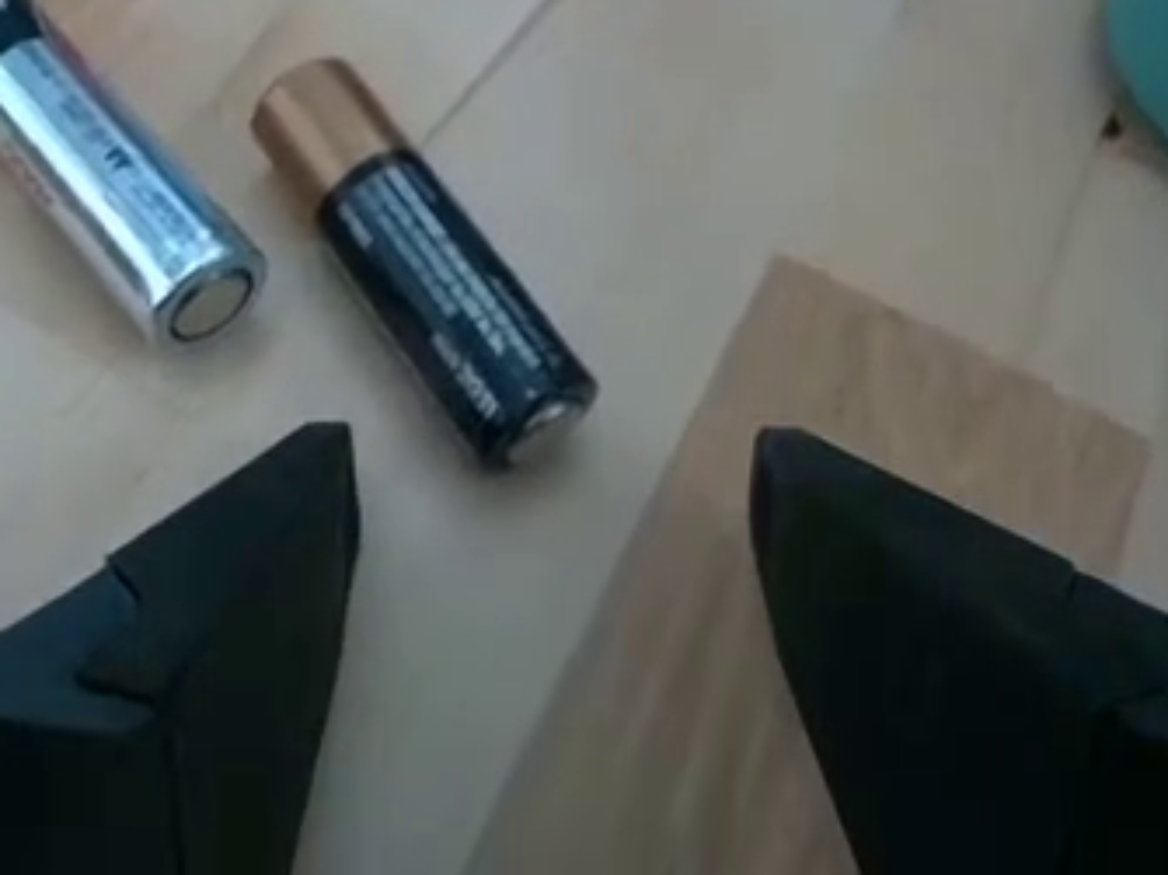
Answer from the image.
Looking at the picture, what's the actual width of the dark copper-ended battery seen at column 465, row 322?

13 millimetres

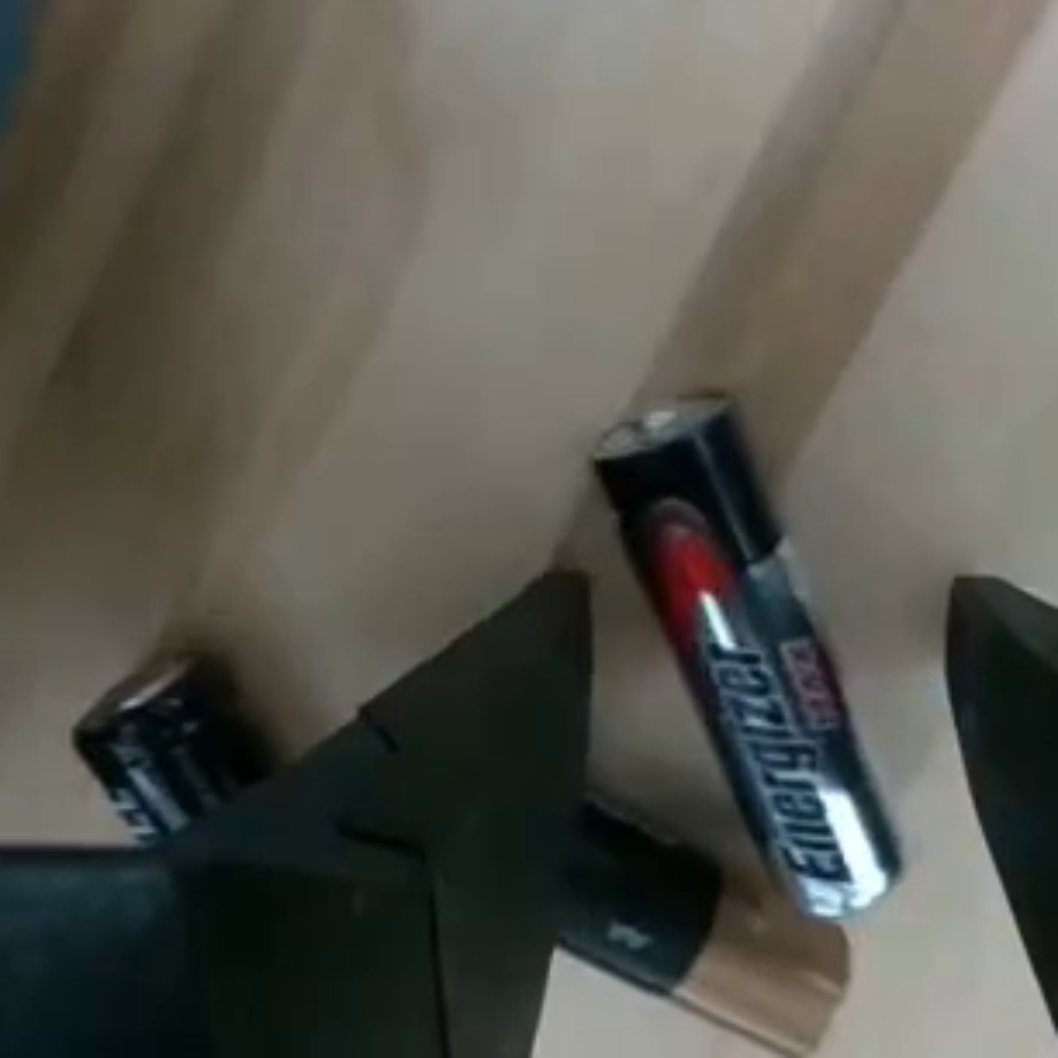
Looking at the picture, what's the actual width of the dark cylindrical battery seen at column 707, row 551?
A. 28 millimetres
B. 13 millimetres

B

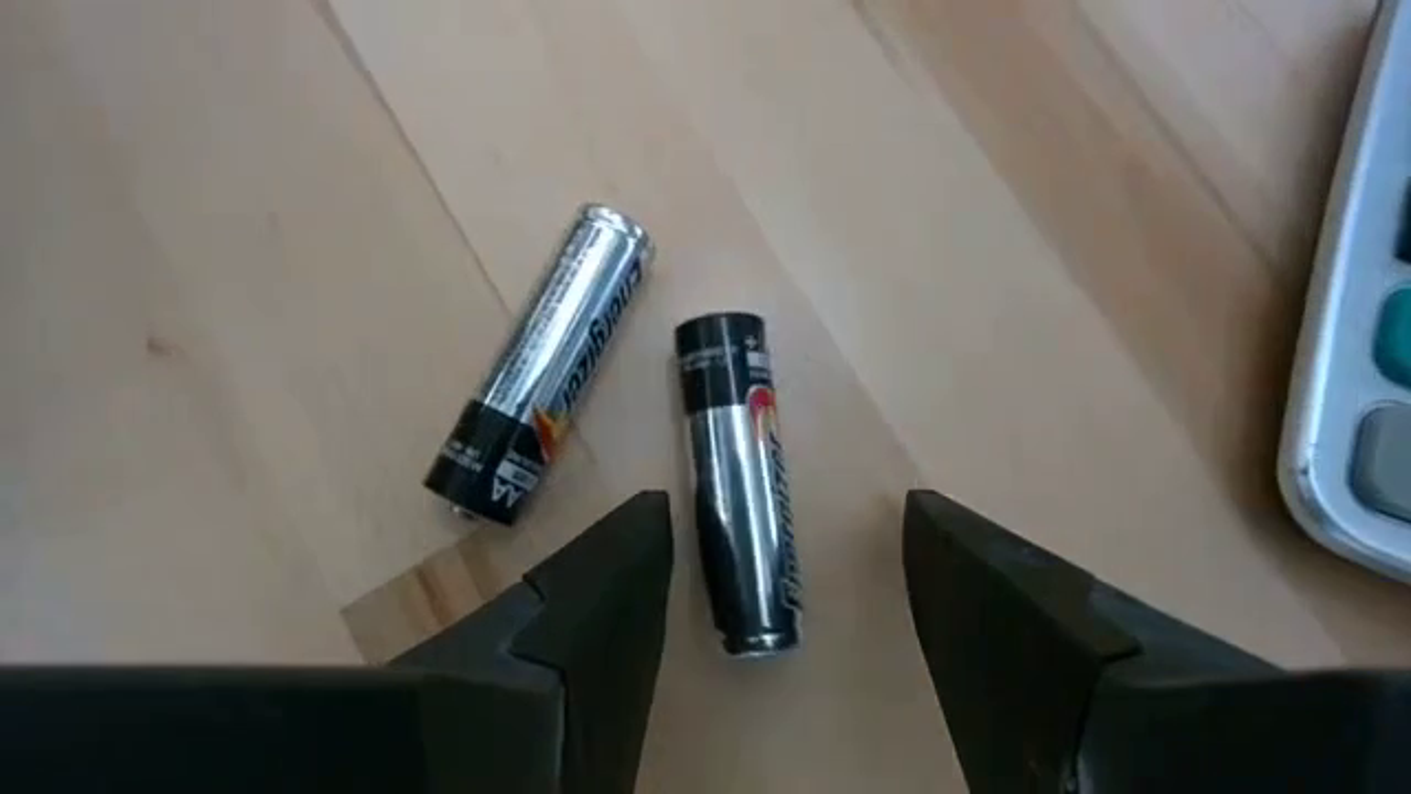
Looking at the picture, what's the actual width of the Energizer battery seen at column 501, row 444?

13 millimetres

